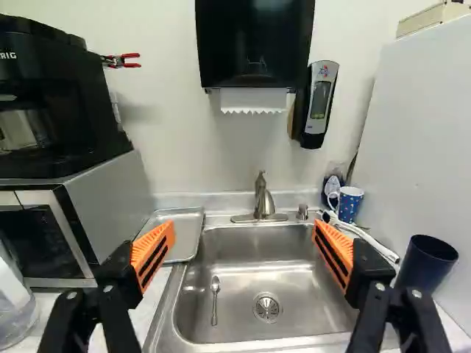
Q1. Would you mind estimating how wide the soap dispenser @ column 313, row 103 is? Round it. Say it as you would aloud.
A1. Five inches.

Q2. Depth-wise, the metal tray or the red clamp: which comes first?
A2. The red clamp.

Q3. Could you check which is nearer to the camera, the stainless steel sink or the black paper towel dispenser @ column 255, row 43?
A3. The black paper towel dispenser.

